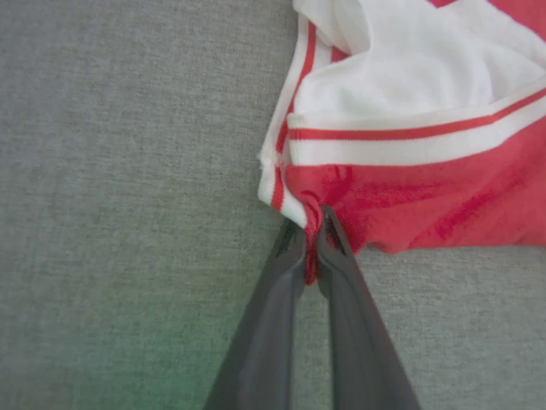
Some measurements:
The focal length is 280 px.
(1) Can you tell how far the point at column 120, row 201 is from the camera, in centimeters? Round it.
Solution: 10
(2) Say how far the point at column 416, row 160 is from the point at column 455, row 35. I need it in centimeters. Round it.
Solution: 5
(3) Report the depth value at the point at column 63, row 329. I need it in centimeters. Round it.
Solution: 9
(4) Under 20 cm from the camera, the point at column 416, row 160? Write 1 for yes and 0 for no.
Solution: 1
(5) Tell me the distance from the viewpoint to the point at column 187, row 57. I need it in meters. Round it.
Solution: 0.11
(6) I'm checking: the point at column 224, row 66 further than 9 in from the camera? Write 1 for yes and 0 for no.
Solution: 0
